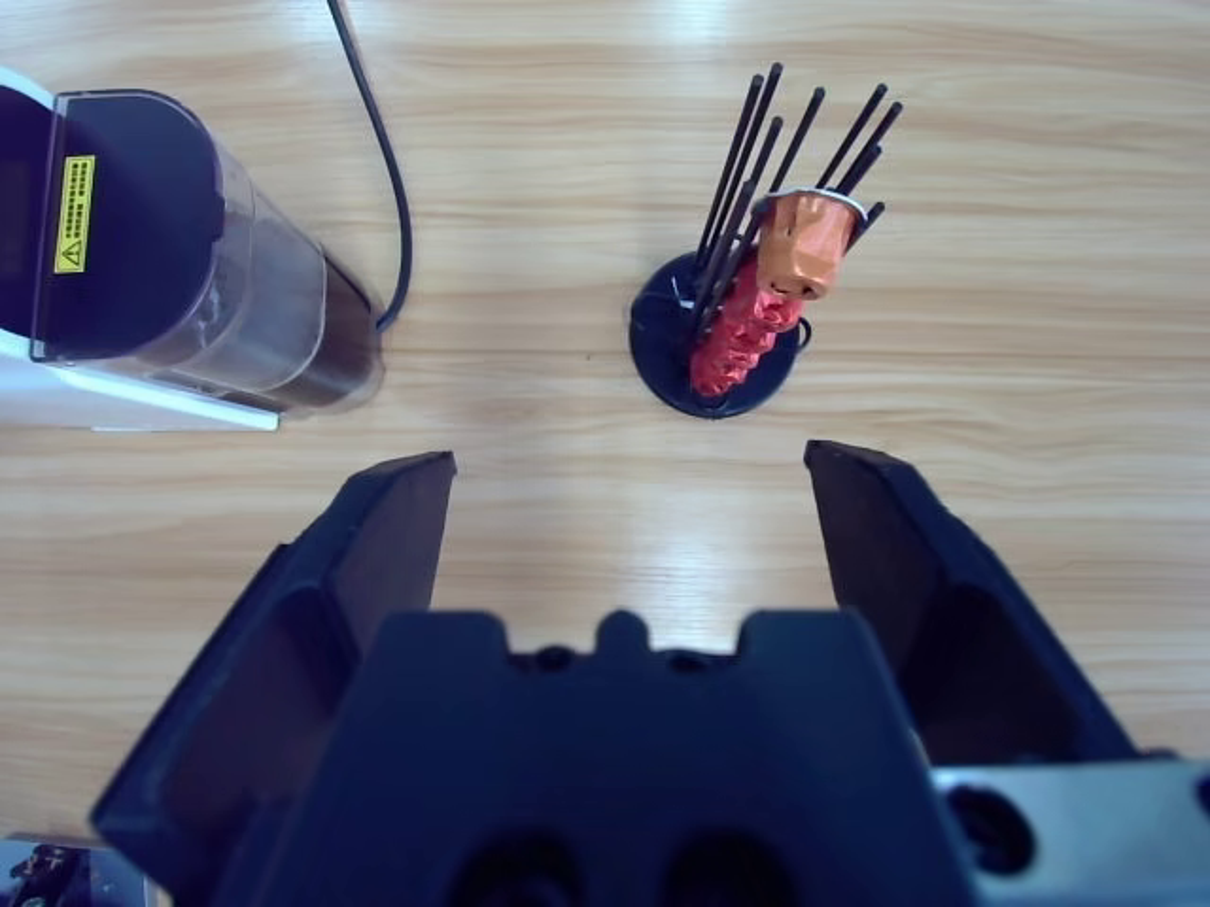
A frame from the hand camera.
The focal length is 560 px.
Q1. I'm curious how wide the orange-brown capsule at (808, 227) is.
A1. 2.6 centimetres

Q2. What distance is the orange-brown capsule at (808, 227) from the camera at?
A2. 17.1 centimetres

